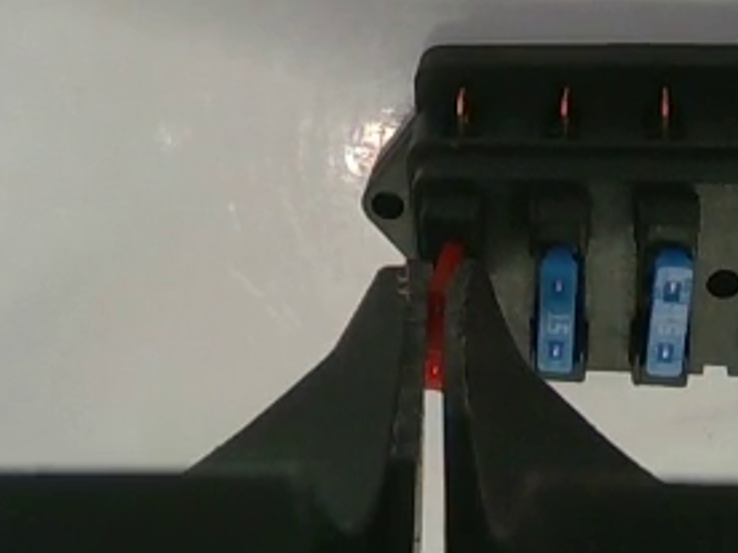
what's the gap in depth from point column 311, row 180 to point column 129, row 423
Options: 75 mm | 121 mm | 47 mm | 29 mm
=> 47 mm
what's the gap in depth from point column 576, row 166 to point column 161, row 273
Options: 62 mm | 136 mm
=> 62 mm
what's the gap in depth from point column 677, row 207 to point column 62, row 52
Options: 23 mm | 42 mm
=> 42 mm
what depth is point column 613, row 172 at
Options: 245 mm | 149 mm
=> 149 mm
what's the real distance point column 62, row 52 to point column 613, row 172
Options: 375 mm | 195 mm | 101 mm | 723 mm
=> 101 mm
